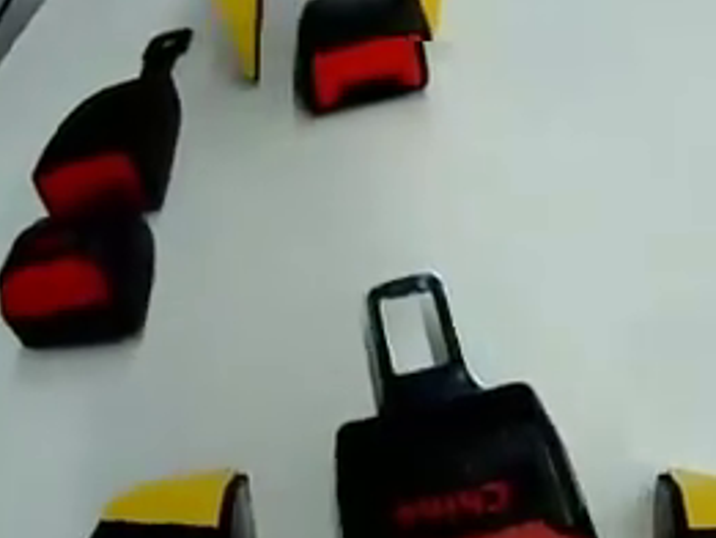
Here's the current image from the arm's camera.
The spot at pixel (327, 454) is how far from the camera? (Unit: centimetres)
14.5 cm
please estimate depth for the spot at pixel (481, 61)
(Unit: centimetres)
24.2 cm
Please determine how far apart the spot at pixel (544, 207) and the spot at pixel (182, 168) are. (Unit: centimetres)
14.5 cm
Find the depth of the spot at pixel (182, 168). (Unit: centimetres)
23.3 cm
